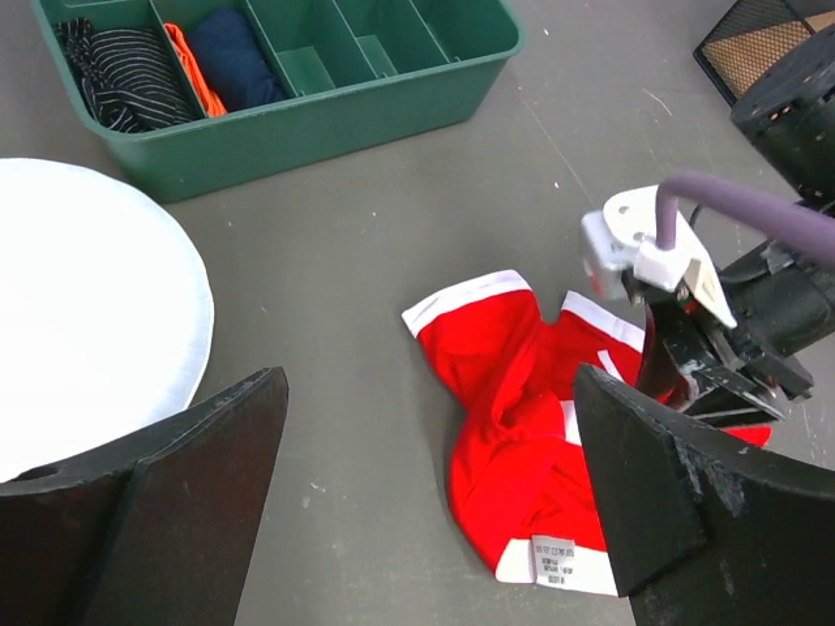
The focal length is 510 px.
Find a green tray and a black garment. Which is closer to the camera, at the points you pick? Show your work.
Green tray: pixel (349, 68), depth: about 38.5 cm
Black garment: pixel (128, 84), depth: about 30.4 cm
Compare the depths: 30.4 < 38.5
Closer to the camera: black garment
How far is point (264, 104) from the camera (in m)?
0.33
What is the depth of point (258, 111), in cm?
30.3
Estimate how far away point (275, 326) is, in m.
0.34
